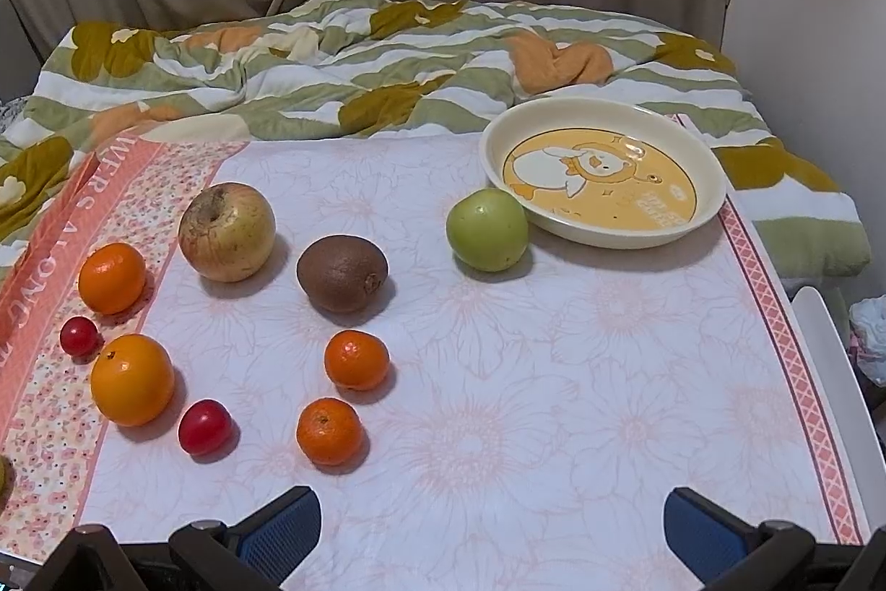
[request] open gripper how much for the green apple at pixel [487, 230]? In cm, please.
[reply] Looks like 5 centimetres.
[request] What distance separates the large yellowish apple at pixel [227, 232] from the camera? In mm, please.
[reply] Somewhere near 323 millimetres.
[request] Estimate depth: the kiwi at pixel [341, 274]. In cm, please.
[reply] About 32 centimetres.
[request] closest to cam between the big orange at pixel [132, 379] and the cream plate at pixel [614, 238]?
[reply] The big orange is nearer.
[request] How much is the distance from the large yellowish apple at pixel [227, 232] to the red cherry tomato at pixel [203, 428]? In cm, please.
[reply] Estimated: 13 centimetres.
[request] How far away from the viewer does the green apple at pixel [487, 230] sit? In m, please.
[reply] Roughly 0.34 metres.
